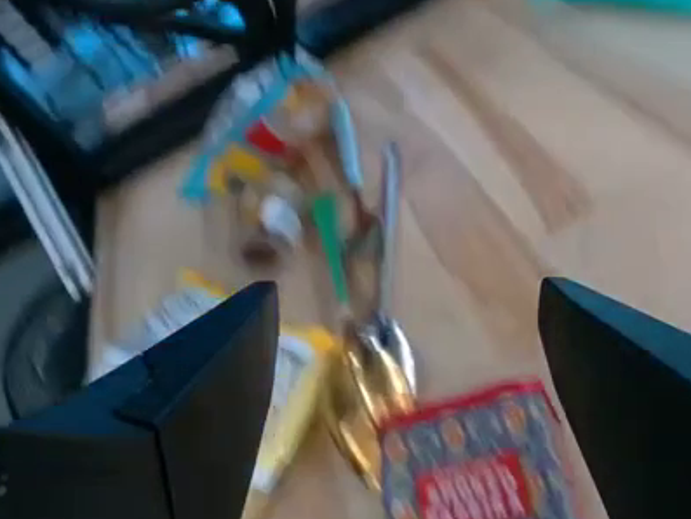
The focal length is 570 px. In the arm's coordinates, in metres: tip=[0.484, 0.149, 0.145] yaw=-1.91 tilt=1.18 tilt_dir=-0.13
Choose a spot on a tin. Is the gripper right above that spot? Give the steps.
Tin: at (476, 462)
Spot straight below the gripper: (557, 485)
Gap right in the picture ≈ -0.024 m
Gap up in the picture ≈ 0.012 m
Picture right, in the arm's axes = (cos(yaw), sin(yaw)) = (cos(-1.91), sin(-1.91)) = (-0.333, -0.943)
Picture up, in the arm's axes = (-sin(yaw), cos(yaw)) = (0.943, -0.333)
Move = gap right × picture right + gap up × picture up = -0.024 × (-0.333, -0.943) + 0.012 × (0.943, -0.333) = (0.019, 0.019) m
Target = tip + move = (0.484, 0.149) + (0.019, 0.019) = (0.503, 0.168) m
Distance to move = √(0.019² + 0.019²) = 0.027 m
Lined up (within 0.02 m)? 0.027 ≥ 0.02, so no
